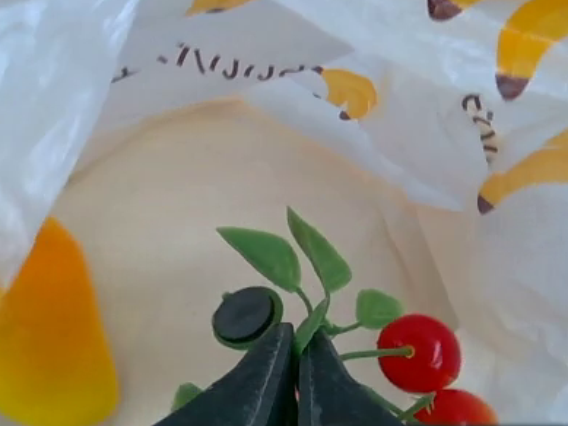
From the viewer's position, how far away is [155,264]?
0.323 m

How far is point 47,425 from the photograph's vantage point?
9.23 inches

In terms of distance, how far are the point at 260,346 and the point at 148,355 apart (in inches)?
7.70

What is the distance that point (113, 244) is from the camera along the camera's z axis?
323 millimetres

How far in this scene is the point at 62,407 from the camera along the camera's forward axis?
0.241m

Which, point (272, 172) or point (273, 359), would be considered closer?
point (273, 359)

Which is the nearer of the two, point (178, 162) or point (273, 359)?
point (273, 359)

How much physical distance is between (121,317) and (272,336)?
20.1cm

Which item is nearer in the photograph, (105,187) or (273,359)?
(273,359)

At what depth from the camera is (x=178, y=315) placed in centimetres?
31.2

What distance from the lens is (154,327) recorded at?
305mm

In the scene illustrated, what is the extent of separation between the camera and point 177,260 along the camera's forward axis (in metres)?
0.328

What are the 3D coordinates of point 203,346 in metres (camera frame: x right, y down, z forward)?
(-0.043, 0.072, 0.305)

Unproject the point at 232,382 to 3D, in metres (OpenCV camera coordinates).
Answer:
(-0.009, 0.030, 0.100)

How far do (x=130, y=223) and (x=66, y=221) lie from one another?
3.4cm

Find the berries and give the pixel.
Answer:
(421, 353)

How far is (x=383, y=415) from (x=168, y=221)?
27.0 cm

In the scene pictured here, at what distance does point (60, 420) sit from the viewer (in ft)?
0.782
